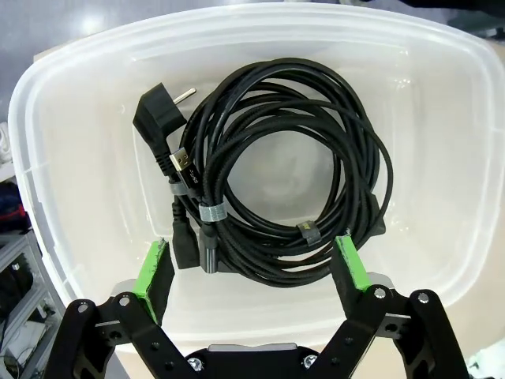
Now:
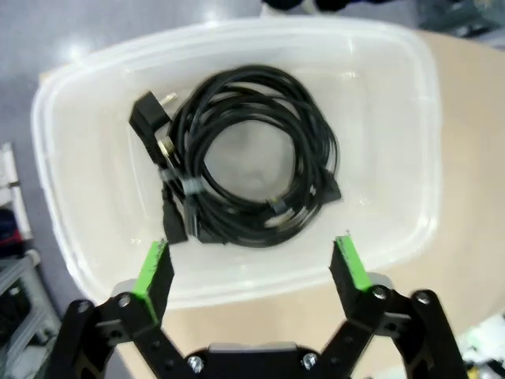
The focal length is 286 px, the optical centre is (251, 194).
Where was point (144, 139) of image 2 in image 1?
[152, 145]
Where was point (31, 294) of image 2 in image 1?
[33, 270]
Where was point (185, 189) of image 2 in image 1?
[203, 216]
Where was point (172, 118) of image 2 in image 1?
[189, 119]
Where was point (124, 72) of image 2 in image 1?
[128, 60]
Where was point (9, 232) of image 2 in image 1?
[13, 207]
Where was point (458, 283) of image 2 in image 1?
[475, 308]
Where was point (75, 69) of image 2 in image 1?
[61, 58]
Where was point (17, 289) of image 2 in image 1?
[18, 265]
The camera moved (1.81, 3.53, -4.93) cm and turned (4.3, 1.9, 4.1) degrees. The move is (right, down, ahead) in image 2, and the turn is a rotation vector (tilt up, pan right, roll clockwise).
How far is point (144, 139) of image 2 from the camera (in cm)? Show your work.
Same point in image 1: (152, 145)
Lens distortion: too large to triangulate
Depth by eye ≈ 25.4 cm
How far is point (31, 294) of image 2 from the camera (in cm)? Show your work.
Same point in image 1: (33, 270)
Lens distortion: too large to triangulate
Depth by eye ≈ 108.1 cm
